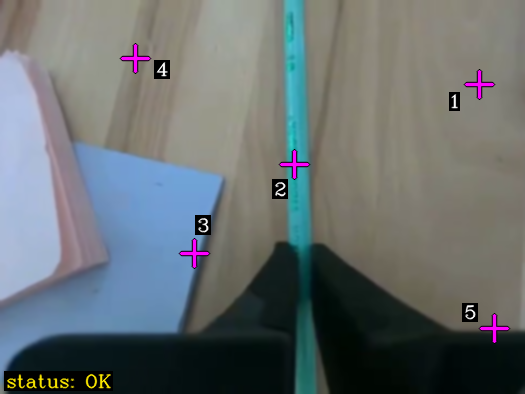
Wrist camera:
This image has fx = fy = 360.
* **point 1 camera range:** 11.1 cm.
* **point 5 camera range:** 10.0 cm.
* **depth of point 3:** 10.7 cm.
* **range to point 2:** 10.9 cm.
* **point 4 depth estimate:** 11.9 cm.
